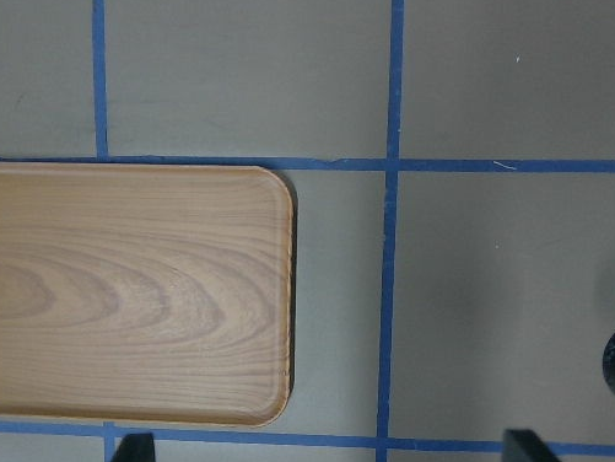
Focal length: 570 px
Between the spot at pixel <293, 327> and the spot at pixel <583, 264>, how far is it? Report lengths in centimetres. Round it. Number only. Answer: 25
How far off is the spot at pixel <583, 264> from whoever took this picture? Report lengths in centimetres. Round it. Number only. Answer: 48
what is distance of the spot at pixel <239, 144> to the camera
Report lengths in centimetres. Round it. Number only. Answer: 48
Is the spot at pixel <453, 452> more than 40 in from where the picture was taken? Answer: No
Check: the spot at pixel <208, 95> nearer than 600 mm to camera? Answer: Yes
